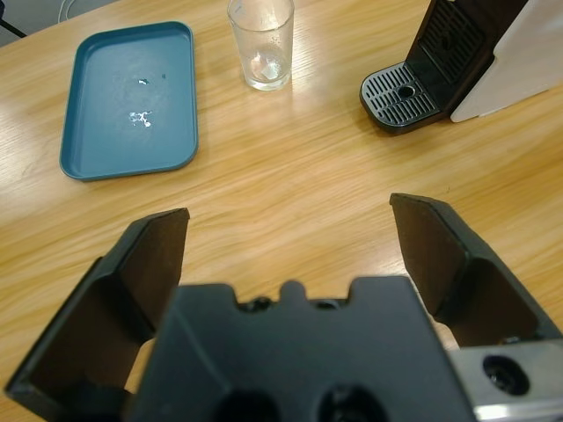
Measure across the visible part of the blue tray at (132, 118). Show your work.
True span: about 17.0 cm
Edges: (68, 104), (195, 96)
Span in the image = sqrt((195 - 68)^2 + (104 - 96)^2) = 127 px
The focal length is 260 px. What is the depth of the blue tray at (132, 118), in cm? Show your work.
Depth = focal length * true span / span in the image = 260 * 17.0 / 127 = 34.8 cm
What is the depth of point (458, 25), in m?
0.24
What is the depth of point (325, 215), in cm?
30.2
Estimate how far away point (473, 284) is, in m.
0.07
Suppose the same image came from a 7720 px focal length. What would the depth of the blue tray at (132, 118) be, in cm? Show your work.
Depth = focal length * true span / span in the image = 7720 * 17.0 / 127 = 1033.4 cm
